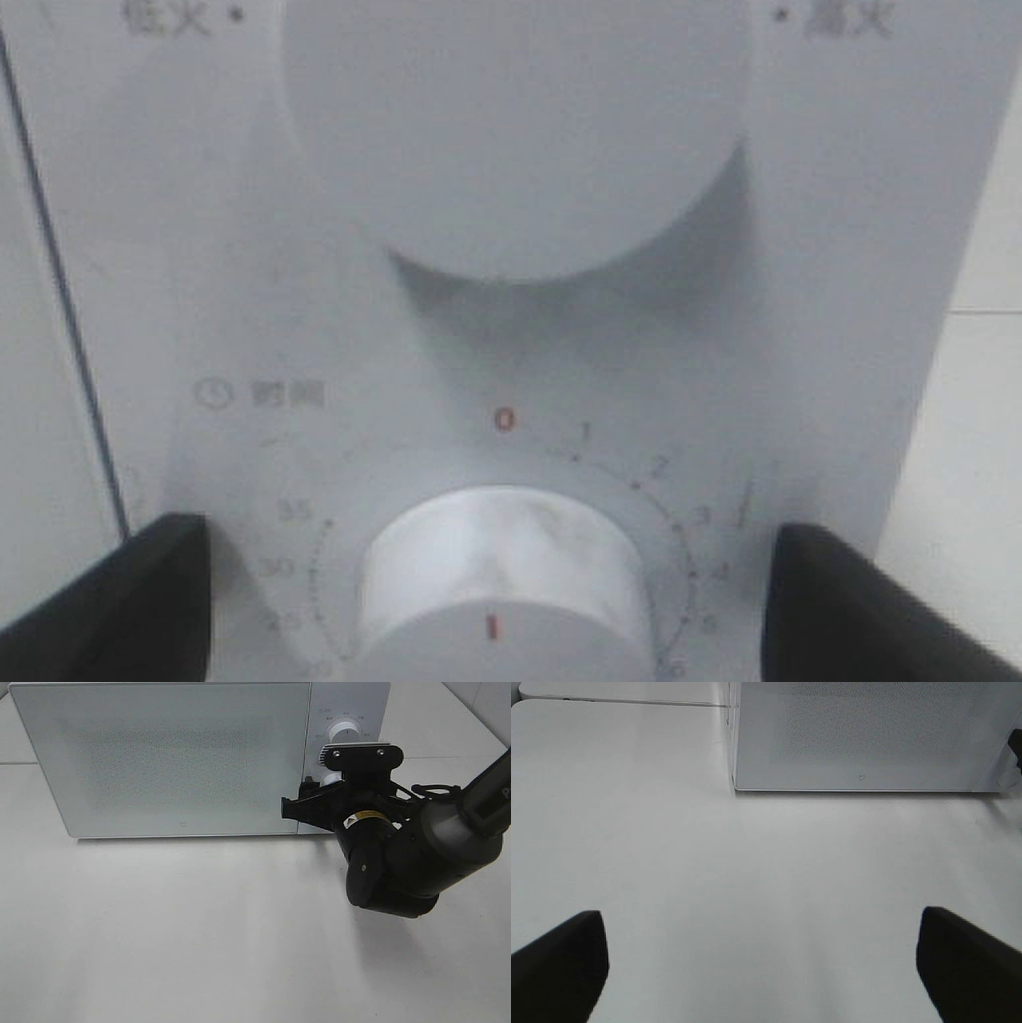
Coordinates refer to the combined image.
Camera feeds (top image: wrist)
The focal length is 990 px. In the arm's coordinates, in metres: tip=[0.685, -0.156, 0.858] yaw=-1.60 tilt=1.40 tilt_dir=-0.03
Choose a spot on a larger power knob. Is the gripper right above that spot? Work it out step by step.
Larger power knob: at (518, 70)
Going straight down, the gripper lands at: (499, 591)
Gap right in the picture ≈ 0.000 m
Gap up in the picture ≈ -0.012 m (measured in the arm's xy plane; from this camera angle, the point appears above the landing spot)
Picture right, in the arm's axes = (cos(yaw), sin(yaw)) = (cos(-1.60), sin(-1.60)) = (-0.029, -1.000)
Picture up, in the arm's axes = (-sin(yaw), cos(yaw)) = (1.000, -0.029)
Move = gap right × picture right + gap up × picture up = 0.000 × (-0.029, -1.000) + (-0.012) × (1.000, -0.029) = (-0.012, 0.000) m
Goal = tip + move = (0.685, -0.156) + (-0.012, 0.000) = (0.673, -0.156) m
Length of the move = √((-0.012)² + 0.000²) = 0.012 m
Lined up (within 0.02 m)? 0.012 < 0.02, so yes
